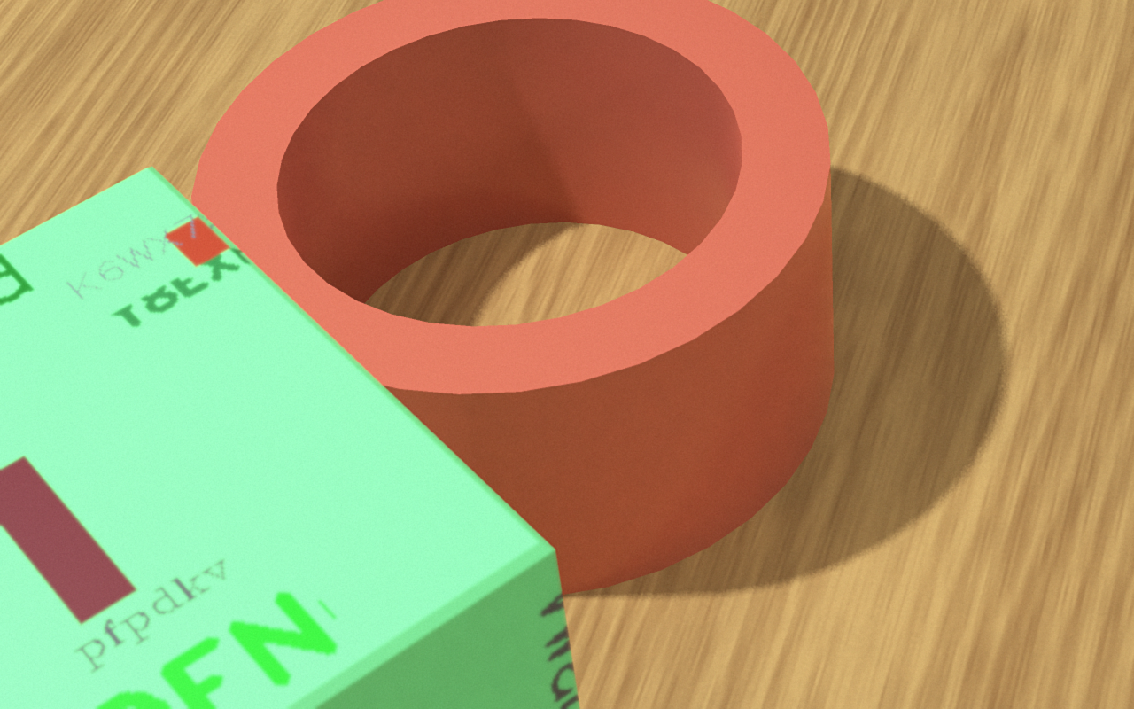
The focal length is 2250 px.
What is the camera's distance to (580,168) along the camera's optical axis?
41.5cm

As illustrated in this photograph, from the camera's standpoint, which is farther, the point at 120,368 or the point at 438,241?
the point at 438,241

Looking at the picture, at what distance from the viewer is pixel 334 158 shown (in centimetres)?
39.1

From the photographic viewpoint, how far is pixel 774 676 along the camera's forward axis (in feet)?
1.14

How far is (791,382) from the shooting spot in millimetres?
361

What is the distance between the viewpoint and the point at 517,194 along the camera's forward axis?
42.1 cm

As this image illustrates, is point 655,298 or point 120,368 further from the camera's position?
point 655,298

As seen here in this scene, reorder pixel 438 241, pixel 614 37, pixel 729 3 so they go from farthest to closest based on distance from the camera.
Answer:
pixel 729 3 → pixel 438 241 → pixel 614 37

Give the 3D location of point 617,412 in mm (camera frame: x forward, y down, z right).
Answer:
(336, 9, 8)

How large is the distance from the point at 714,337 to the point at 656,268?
80 millimetres

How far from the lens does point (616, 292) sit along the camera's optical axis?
1.349ft

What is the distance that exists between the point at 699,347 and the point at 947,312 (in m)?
0.08

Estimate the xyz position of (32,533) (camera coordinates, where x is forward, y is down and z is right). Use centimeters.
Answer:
(17.6, 1.4, -4.2)

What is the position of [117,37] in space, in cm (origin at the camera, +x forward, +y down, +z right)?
(48.1, -6.8, -9.6)

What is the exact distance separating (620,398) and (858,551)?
0.180 feet

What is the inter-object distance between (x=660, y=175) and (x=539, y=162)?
0.078ft

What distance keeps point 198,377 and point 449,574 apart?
3.1cm

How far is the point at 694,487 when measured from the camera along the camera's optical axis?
1.166 ft

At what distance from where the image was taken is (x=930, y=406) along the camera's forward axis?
1.260 feet

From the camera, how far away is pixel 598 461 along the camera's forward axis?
342mm

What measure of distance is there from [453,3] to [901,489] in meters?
0.12

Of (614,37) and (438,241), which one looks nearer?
(614,37)

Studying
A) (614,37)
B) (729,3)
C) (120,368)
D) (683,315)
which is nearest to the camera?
(120,368)
